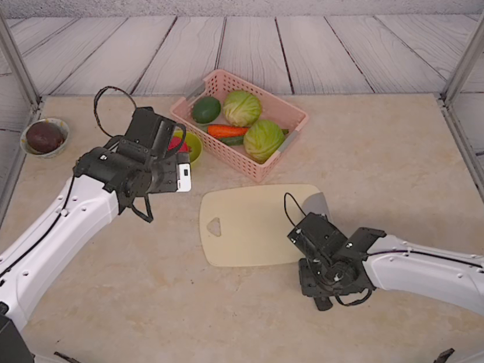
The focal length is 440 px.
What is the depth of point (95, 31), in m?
1.113
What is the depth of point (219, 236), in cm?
95.9
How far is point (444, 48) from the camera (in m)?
1.161
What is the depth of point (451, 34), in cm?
112.0
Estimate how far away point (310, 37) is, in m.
1.122
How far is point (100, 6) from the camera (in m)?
1.062
